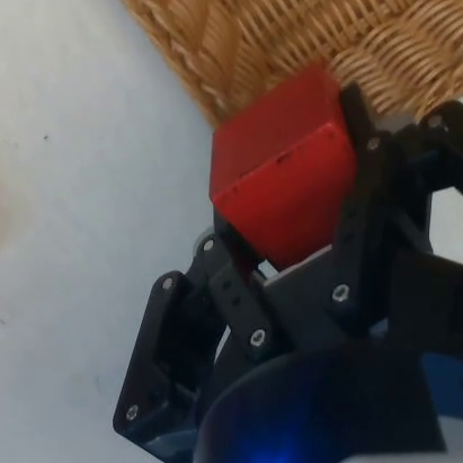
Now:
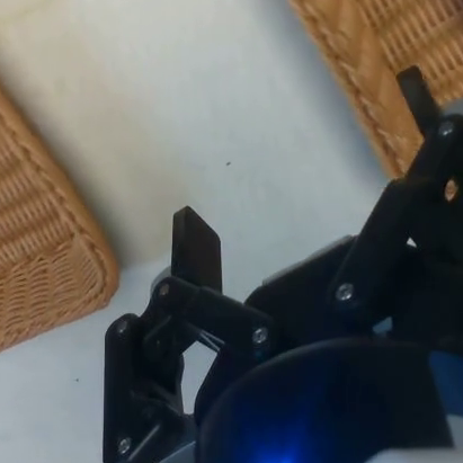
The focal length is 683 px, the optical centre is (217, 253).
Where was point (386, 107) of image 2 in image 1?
[214, 58]
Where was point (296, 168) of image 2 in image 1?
[131, 140]
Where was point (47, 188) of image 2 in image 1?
out of view
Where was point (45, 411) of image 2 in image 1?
out of view
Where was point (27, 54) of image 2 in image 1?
out of view
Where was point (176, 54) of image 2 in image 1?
out of view
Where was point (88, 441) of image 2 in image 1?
out of view
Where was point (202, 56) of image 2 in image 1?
out of view
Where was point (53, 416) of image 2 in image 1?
out of view
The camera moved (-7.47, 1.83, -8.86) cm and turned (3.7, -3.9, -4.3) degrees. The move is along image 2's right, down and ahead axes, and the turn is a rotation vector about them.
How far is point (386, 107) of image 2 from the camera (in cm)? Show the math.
In image 1: (214, 58)
Lens distortion: small
Corrected for the turn = (214, 58) rotated by (-3.7, 3.9, 4.3) degrees = (273, 106)
Parallax in x = 273 − 386 = -113 px
Pixels from centre = 273 − 217 = 56 px
Depth = (focal length × move right − pixels from centre × move ahead) / parallax = (683 × (-7.47) − 56 × (-8.86)) / (-113) = (-5102.01 − (-496.16)) / (-113) = -4605.85 / (-113) = 40.8 cm
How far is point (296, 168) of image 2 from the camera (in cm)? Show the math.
In image 1: (131, 140)
Lens distortion: small
Corrected for the turn = (131, 140) rotated by (-3.7, 3.9, 4.3) degrees = (185, 181)
Parallax in x = 185 − 296 = -111 px
Pixels from centre = 185 − 217 = -32 px
Depth = (focal length × move right − pixels from centre × move ahead) / parallax = (683 × (-7.47) − (-32) × (-8.86)) / (-111) = (-5102.01 − 283.52) / (-111) = -5385.53 / (-111) = 48.5 cm
